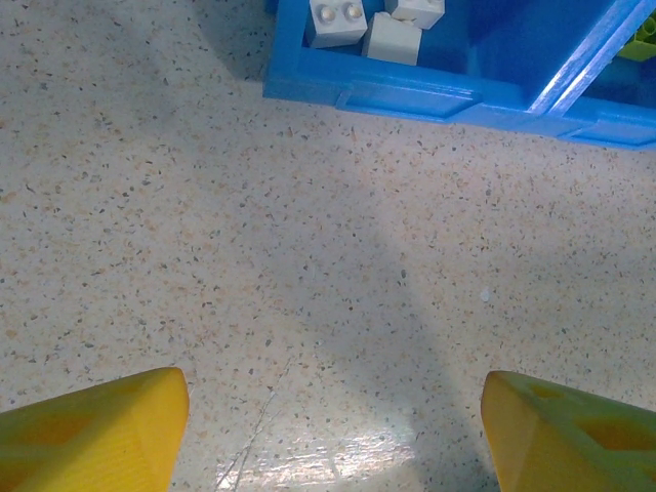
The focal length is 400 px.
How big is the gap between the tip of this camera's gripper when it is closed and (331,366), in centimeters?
15.6

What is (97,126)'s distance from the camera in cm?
21.2

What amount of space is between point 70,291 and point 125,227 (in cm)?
4.3

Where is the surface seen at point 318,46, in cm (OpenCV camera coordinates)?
(-0.6, -11.9, 23.7)

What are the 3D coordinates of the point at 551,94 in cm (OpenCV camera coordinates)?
(11.8, -7.9, 20.8)

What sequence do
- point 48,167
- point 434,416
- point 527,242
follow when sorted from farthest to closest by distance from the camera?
point 527,242
point 434,416
point 48,167

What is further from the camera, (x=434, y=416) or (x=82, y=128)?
(x=434, y=416)

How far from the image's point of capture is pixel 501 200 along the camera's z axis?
0.278 metres

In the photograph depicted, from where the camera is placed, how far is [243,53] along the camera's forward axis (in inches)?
9.18

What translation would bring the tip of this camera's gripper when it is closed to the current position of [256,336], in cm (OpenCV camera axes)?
(-4.3, 1.9, 13.9)

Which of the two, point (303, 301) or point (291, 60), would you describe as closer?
point (291, 60)

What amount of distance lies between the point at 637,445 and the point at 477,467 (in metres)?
0.243

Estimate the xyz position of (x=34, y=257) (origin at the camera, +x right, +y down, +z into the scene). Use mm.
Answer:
(-151, 6, 203)

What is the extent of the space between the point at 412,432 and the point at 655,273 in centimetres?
23.6

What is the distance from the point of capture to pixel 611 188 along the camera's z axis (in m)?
0.305

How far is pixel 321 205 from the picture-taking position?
24.4 cm

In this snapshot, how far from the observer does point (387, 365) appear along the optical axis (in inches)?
9.98

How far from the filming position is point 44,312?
20.4 cm

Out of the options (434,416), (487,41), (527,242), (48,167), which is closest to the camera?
(48,167)

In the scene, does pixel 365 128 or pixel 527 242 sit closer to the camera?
pixel 365 128

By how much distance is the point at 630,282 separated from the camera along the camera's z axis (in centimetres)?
30.8

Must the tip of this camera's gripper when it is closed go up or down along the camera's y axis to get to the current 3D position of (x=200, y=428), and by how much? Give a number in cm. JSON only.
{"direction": "down", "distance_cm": 6.9}

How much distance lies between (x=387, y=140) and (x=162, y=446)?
0.219m

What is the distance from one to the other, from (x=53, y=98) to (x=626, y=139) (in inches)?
13.74

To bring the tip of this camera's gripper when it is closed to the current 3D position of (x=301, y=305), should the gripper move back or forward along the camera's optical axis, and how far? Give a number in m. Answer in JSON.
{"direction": "forward", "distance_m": 0.147}

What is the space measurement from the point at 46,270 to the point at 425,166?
22.8cm

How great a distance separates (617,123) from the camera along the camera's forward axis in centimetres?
23.8
